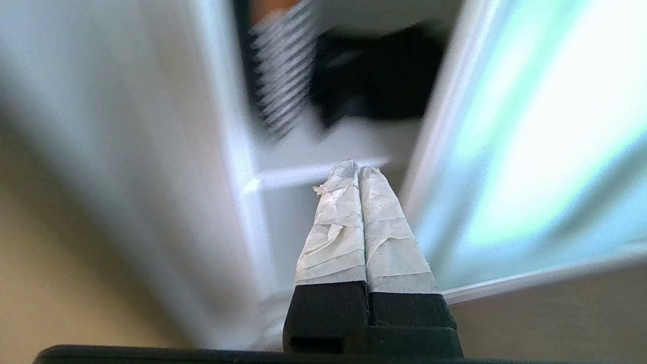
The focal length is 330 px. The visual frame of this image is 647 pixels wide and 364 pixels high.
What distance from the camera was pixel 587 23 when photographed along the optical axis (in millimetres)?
380

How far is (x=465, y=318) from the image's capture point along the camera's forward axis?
38.12 inches

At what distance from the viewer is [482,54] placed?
378 mm

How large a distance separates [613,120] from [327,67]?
50.3cm

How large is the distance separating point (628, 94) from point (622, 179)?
0.24 m

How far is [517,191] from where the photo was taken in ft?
1.96

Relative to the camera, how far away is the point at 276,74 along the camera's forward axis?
0.54 m

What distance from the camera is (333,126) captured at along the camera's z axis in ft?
2.17

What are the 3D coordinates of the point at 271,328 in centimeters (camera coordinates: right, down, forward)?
(-12.3, 32.5, 75.2)

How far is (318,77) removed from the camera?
704mm

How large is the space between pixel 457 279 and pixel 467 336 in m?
0.23

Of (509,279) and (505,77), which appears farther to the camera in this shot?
(509,279)

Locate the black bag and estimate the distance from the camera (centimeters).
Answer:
(378,86), 68.9 centimeters

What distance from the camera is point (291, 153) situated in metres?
0.63

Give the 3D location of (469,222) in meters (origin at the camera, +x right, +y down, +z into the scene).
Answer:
(0.278, 0.072, 0.645)

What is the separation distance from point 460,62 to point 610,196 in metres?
0.54

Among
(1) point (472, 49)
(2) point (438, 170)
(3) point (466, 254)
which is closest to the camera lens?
(1) point (472, 49)

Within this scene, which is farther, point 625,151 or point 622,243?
point 622,243
